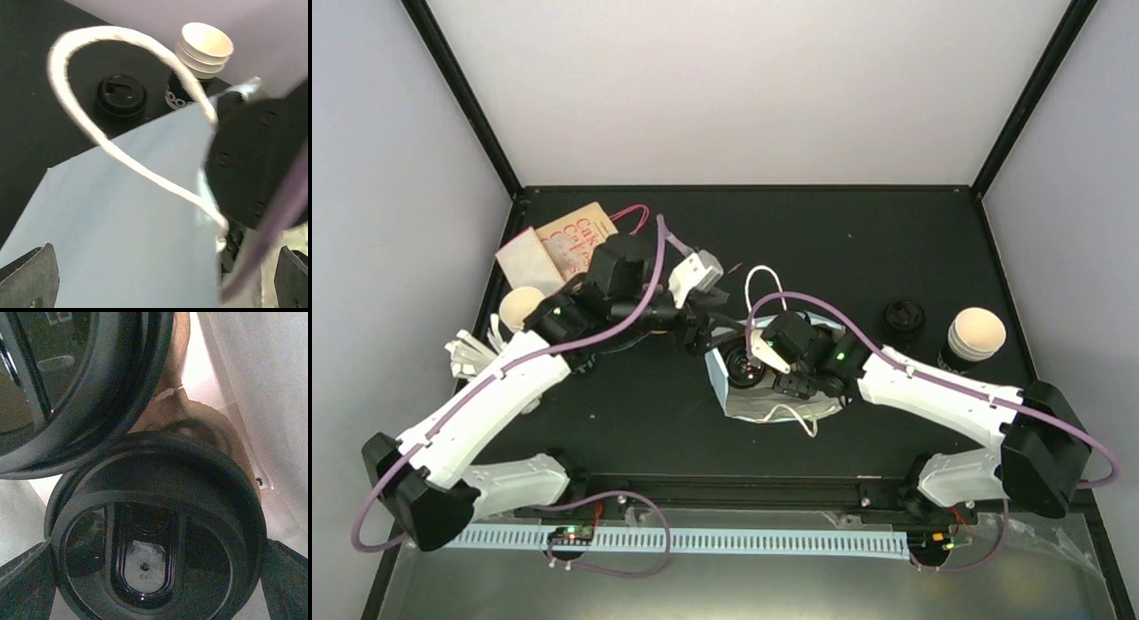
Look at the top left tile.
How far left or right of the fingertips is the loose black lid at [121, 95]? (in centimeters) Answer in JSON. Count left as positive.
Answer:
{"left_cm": 8.0}
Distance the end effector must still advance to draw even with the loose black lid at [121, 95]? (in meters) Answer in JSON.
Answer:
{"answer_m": 0.429}
